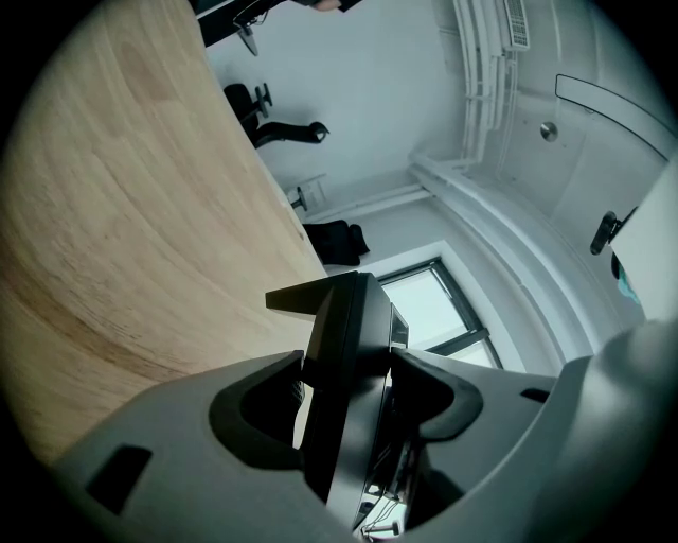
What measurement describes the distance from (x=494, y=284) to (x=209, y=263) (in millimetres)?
1737

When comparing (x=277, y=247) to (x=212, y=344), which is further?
(x=277, y=247)

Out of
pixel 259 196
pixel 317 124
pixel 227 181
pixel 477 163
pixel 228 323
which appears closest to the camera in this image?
pixel 228 323

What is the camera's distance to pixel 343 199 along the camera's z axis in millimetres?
2108

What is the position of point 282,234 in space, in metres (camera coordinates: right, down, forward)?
(-0.129, -0.078, 0.319)

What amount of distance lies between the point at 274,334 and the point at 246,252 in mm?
111

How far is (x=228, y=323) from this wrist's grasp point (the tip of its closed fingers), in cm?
11.6

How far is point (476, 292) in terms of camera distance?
1203 millimetres

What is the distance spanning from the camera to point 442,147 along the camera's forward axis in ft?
5.608

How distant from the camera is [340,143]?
1544 mm

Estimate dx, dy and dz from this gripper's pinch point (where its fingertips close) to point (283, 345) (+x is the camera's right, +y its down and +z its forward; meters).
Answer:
(-0.089, 0.044, 0.086)

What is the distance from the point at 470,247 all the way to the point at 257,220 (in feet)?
5.960

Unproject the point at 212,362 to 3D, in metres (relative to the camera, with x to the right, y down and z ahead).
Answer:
(-0.103, 0.070, 0.095)

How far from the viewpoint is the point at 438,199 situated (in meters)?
1.708

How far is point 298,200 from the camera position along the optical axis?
3.960 ft

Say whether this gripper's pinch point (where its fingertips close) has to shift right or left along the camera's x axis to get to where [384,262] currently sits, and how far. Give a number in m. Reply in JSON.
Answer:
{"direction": "right", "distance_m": 0.394}

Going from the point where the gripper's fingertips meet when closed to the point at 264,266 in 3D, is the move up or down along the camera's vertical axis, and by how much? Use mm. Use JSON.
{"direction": "up", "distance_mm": 61}

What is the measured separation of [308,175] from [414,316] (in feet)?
6.541

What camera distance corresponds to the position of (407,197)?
1.737 m

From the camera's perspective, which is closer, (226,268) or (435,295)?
(226,268)

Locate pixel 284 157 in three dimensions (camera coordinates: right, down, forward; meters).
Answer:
(-0.670, -1.286, 1.520)

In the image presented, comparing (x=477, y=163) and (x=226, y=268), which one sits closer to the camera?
(x=226, y=268)

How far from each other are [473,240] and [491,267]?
343mm

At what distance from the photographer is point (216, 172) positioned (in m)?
0.155

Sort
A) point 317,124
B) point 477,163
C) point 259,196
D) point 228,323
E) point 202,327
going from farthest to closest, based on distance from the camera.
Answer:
point 477,163 > point 317,124 > point 259,196 > point 228,323 > point 202,327

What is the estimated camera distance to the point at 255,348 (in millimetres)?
147

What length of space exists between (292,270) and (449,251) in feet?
5.461
